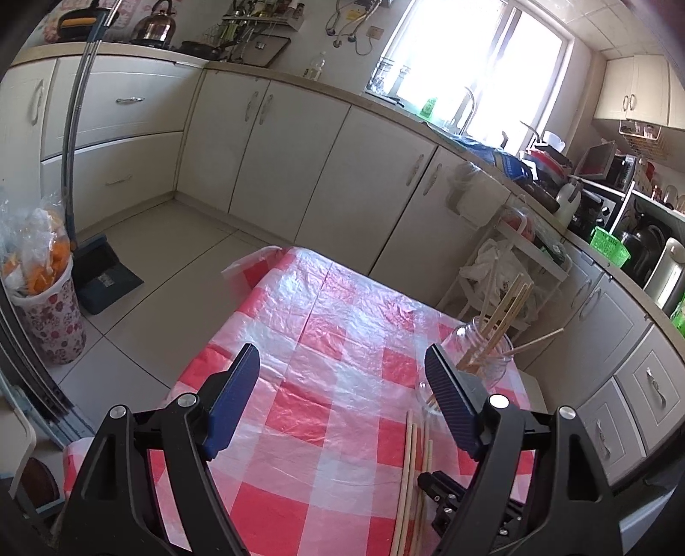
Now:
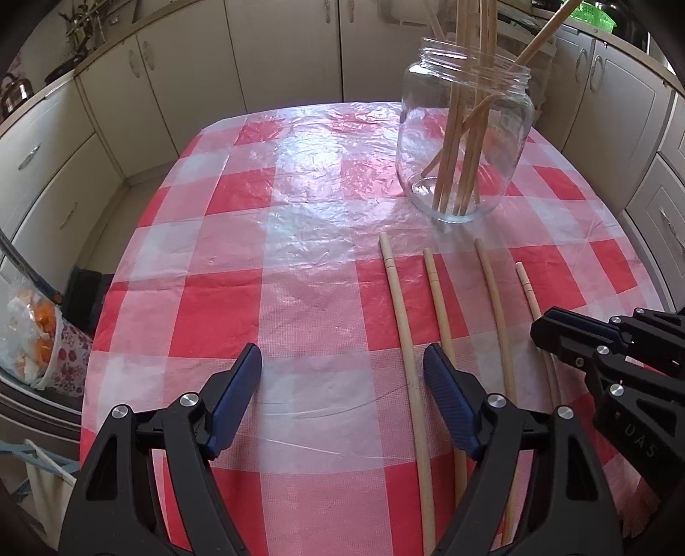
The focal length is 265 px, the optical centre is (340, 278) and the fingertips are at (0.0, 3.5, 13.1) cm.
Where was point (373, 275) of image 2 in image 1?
[385, 427]
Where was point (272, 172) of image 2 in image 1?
[344, 333]
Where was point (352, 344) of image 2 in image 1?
[369, 456]
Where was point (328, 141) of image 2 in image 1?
[380, 325]
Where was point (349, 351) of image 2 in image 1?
[367, 459]
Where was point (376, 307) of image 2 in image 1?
[383, 444]
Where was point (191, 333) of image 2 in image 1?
[283, 418]
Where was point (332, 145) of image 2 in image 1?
[382, 330]
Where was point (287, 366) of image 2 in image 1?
[336, 456]
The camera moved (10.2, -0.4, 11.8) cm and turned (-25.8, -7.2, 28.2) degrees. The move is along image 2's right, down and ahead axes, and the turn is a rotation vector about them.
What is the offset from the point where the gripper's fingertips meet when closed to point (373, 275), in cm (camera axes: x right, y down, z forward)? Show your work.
Match in image 1: (385, 427)
Lens distortion: too large to triangulate
Estimated depth ≈ 15.2 cm
Right of the camera = (x - centre x) * depth / focal length = (373 - 340) * 15.2 / 265 = 1.9 cm
Down from the camera = (y - centre y) * depth / focal length = (275 - 278) * 15.2 / 265 = -0.2 cm
Offset = (right, down, depth) - fingertips = (1.9, -0.2, 15.2) - (0.0, 3.5, 13.1) = (1.9, -3.7, 2.1) cm
Between the fingers? no
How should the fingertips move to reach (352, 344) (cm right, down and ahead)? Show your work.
Match in image 1: (369, 456)
Lens distortion: too large to triangulate
Estimated depth ≈ 12.8 cm
Right of the camera = (x - centre x) * depth / focal length = (352 - 340) * 12.8 / 265 = 0.6 cm
Down from the camera = (y - centre y) * depth / focal length = (344 - 278) * 12.8 / 265 = 3.2 cm
Offset = (right, down, depth) - fingertips = (0.6, 3.2, 12.8) - (0.0, 3.5, 13.1) = (0.6, -0.3, -0.3) cm
Between the fingers? yes
